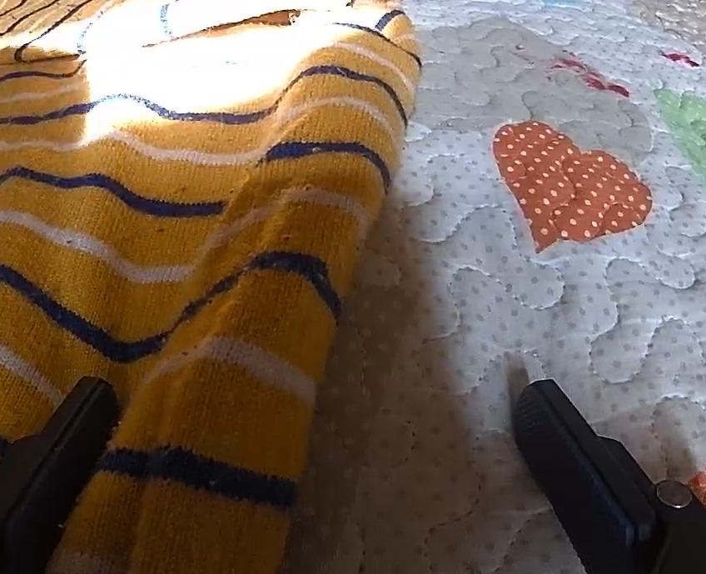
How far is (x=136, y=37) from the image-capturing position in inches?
7.66

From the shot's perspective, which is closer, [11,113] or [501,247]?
[501,247]

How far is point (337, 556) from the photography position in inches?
3.57

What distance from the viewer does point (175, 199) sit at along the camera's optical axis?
0.14m

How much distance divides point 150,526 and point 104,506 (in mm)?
12

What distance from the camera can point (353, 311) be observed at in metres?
0.13

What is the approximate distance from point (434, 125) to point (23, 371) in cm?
15.3

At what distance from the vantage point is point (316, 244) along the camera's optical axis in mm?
105

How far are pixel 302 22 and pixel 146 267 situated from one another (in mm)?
129

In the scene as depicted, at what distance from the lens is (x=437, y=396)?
11.3 centimetres

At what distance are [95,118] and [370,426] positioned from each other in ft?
0.46

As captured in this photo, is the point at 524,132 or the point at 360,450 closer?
the point at 360,450

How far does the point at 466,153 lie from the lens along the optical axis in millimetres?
166

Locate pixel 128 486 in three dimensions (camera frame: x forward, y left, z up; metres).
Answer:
(0.080, 0.039, -0.036)

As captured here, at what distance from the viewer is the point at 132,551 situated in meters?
0.07

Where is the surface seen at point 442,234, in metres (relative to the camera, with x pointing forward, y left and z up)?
(0.143, -0.025, 0.015)

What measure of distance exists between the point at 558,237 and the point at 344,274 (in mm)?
71

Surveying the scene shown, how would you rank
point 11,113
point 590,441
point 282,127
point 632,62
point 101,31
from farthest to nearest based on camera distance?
point 632,62
point 101,31
point 11,113
point 282,127
point 590,441

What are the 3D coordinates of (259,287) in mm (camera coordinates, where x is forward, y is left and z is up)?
(97, 18, 0)

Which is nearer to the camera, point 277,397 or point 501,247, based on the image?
point 277,397

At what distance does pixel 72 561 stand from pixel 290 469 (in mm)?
44

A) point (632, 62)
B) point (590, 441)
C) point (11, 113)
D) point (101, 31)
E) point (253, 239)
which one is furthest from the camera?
point (632, 62)

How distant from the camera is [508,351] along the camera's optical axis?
12.0cm
